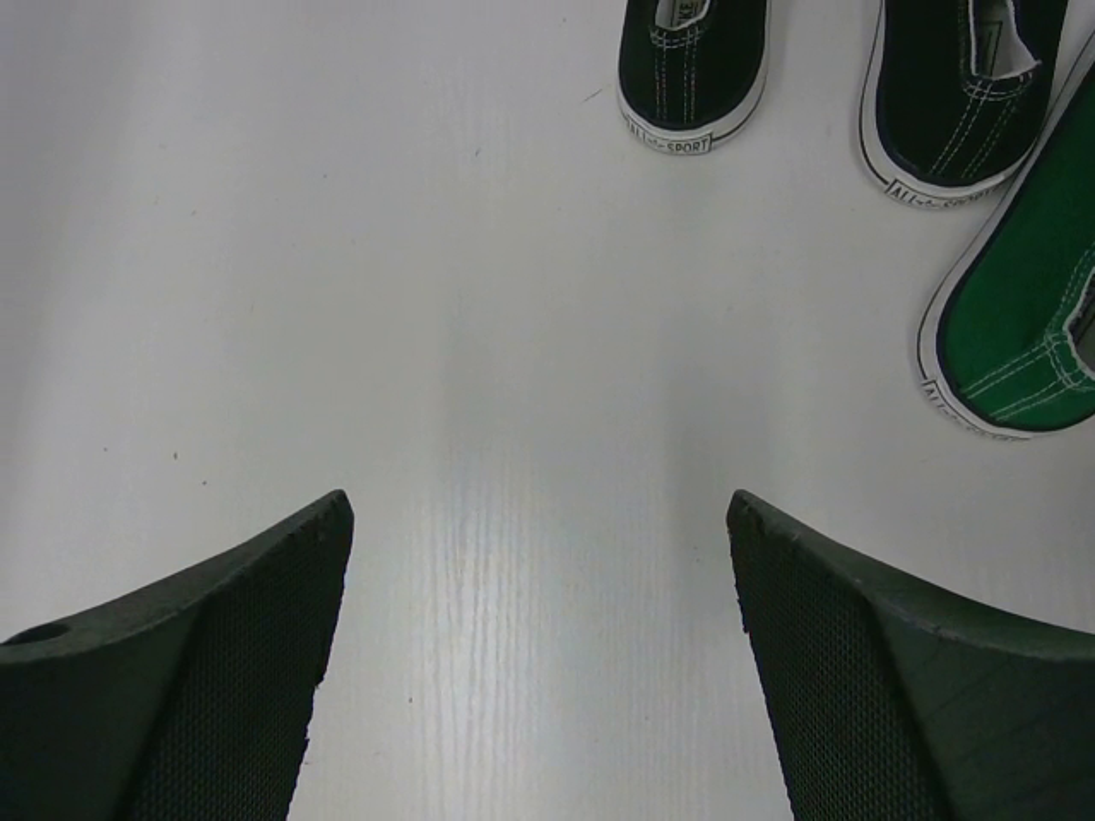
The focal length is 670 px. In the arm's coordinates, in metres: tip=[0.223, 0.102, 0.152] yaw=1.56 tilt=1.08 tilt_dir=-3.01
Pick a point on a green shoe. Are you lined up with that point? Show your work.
Green shoe: pixel (1005, 358)
Going straight down, the gripper lands at: (626, 522)
Gap right in the image: about 0.129 m
Gap up in the image: about 0.047 m
Image right, in the arm's axes = (cos(yaw), sin(yaw)) = (cos(1.56), sin(1.56)) = (0.011, 1.000)
Image up, in the arm's axes = (-sin(yaw), cos(yaw)) = (-1.000, 0.011)
Move = gap right * image right + gap up * image up = 0.129 * (0.011, 1.000) + 0.047 * (-1.000, 0.011) = (-0.046, 0.130) m
Target = tip + move = (0.223, 0.102) + (-0.046, 0.130) = (0.177, 0.232) m
Length of the move = sqrt((-0.046)^2 + 0.130^2) = 0.138 m
Lined up (within 0.02 m)? 0.138 >= 0.02, so no
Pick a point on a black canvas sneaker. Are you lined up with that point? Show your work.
Black canvas sneaker: pixel (693, 55)
Going straight down, the gripper lands at: (626, 522)
Gap right in the image: about 0.039 m
Gap up in the image: about 0.167 m
Image right, in the arm's axes = (cos(yaw), sin(yaw)) = (cos(1.56), sin(1.56)) = (0.011, 1.000)
Image up, in the arm's axes = (-sin(yaw), cos(yaw)) = (-1.000, 0.011)
Move = gap right * image right + gap up * image up = 0.039 * (0.011, 1.000) + 0.167 * (-1.000, 0.011) = (-0.167, 0.041) m
Target = tip + move = (0.223, 0.102) + (-0.167, 0.041) = (0.056, 0.143) m
Length of the move = sqrt((-0.167)^2 + 0.041^2) = 0.172 m
Lined up (within 0.02 m)? 0.172 >= 0.02, so no
